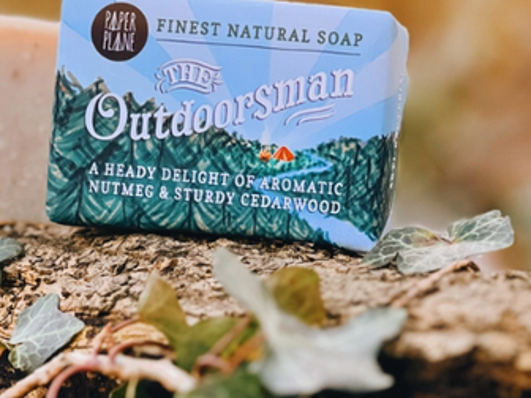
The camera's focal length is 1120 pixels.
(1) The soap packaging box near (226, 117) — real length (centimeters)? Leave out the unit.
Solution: 8.4
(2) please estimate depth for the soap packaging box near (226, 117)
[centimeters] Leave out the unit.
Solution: 27.6
